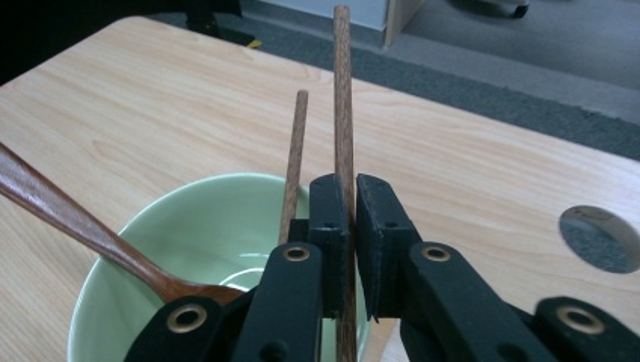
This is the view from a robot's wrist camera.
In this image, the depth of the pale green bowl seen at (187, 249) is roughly 18.0 cm.
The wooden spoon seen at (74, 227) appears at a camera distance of 14.1 cm.
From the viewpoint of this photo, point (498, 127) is 28.0 cm away.
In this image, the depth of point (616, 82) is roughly 121.5 cm.
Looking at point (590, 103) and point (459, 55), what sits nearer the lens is point (590, 103).
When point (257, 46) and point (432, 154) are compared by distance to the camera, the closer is point (432, 154).
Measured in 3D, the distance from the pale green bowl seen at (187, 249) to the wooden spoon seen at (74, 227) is 5.4 cm.
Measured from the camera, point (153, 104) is 31.7 cm away.
